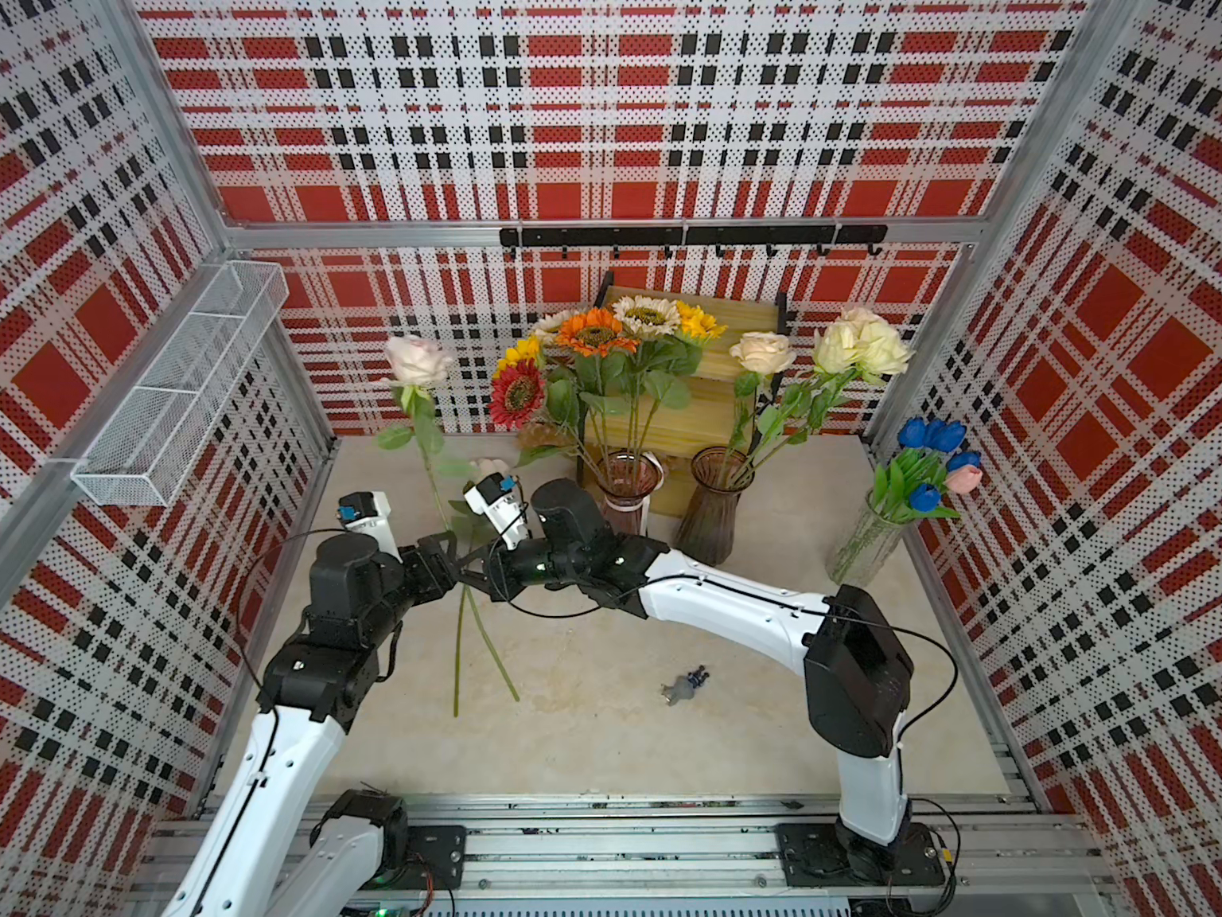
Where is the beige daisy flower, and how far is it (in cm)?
(653, 321), 74.9 cm
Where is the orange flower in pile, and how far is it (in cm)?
(593, 335), 75.2 cm
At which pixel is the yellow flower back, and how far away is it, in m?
(529, 346), 0.754 m
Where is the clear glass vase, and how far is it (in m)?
(877, 539), 0.897 m
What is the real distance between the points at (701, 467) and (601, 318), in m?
0.296
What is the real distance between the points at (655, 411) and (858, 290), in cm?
47.7
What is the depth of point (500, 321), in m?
1.079
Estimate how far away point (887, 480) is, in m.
0.866
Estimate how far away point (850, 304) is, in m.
1.049
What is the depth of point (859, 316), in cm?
75.5
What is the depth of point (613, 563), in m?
0.632
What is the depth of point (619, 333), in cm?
75.8
